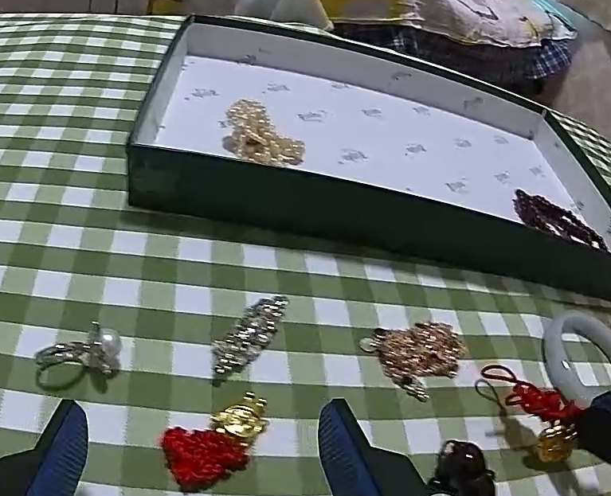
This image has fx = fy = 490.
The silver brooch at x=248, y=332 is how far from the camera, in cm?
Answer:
18.2 centimeters
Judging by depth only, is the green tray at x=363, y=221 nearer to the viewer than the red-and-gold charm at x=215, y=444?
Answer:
No
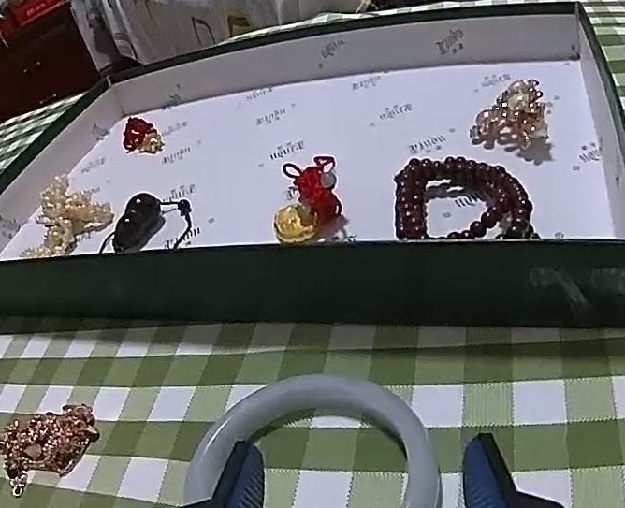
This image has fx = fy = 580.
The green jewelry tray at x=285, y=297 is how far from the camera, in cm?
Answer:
18.5 centimeters
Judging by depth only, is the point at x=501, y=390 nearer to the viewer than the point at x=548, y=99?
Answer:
Yes
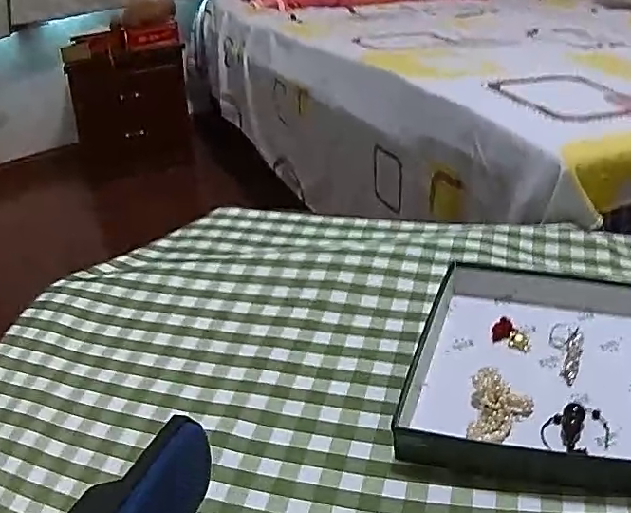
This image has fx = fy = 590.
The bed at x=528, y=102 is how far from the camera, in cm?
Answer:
82.1 centimeters
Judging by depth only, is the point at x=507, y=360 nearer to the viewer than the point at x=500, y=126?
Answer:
Yes
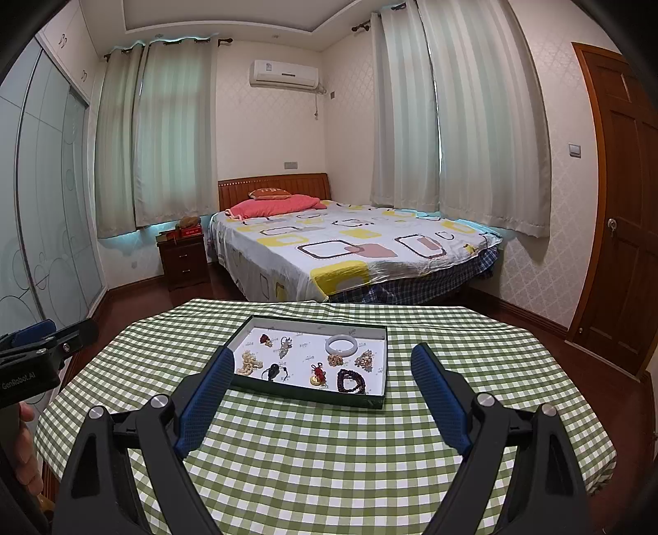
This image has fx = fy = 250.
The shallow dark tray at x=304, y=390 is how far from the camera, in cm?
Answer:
38.2 centimeters
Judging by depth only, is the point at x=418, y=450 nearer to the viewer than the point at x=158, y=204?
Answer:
Yes
